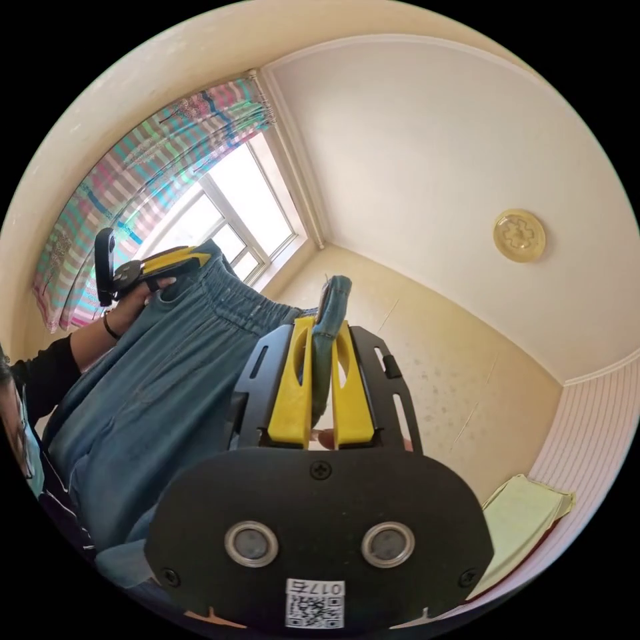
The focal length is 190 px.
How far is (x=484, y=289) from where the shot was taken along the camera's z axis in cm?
146.4

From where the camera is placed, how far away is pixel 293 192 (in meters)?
1.854

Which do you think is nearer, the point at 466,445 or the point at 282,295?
the point at 466,445

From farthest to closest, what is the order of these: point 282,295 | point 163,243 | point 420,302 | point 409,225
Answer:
1. point 282,295
2. point 420,302
3. point 409,225
4. point 163,243

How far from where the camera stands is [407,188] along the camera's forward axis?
4.155 ft

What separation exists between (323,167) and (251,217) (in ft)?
3.323

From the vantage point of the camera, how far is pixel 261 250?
88.90 inches

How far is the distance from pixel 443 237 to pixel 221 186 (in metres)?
2.222

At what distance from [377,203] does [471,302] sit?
152.6cm

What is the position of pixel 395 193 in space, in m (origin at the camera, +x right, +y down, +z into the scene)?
(0.684, -1.238, 1.388)

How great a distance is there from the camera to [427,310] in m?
2.025

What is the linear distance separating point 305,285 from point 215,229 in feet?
4.558

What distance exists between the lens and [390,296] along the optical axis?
2.214m

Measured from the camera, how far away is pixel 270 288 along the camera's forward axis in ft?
8.137

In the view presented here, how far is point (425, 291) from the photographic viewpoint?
2108 mm

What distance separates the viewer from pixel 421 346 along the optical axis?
6.272 feet

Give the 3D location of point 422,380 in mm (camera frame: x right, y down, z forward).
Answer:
(1074, 564, 1780)

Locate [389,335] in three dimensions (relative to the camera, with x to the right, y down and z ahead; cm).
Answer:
(77.0, 9.5, 205.4)

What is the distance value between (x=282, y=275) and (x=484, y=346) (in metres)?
2.747

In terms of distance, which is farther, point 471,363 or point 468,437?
point 471,363

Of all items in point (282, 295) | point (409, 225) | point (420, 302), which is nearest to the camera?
point (409, 225)

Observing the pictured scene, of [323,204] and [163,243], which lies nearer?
[163,243]

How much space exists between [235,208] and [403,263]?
2.082m
